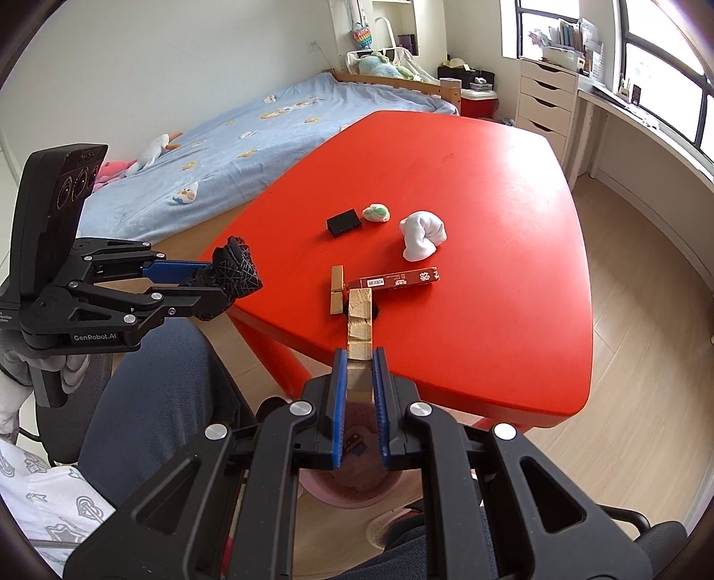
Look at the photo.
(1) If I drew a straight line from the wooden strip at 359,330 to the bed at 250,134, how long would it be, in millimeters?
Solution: 1159 millimeters.
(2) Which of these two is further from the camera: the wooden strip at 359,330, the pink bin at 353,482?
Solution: The pink bin.
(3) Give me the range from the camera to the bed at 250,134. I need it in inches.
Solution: 38.0 inches.
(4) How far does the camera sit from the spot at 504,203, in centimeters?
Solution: 35.4 centimeters.
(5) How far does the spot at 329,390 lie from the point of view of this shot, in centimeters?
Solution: 9.1 centimeters.
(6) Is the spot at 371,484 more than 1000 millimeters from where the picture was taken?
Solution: Nope.
